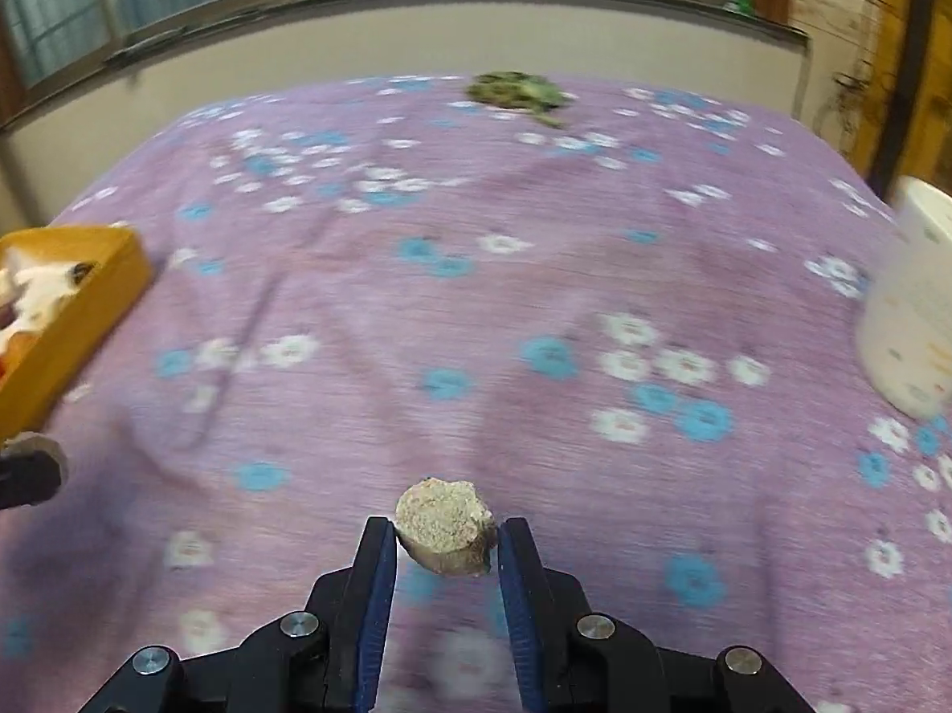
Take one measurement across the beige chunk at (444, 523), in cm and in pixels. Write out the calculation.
Real size ≈ 2.4 cm
Edge pixels: (439, 573), (449, 481)
Size in the image = √((449 - 439)² + (573 - 481)²) = 93 px
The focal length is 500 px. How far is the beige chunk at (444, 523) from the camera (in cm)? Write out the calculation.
Distance from the camera = focal length × real size / size in the image = 500 × 2.4 / 93 = 12.9 cm
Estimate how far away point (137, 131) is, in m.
1.206
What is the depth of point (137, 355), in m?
0.250
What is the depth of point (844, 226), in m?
0.287
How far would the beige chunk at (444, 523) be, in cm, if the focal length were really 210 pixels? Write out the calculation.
Distance from the camera = focal length × real size / size in the image = 210 × 2.4 / 93 = 5.4 cm
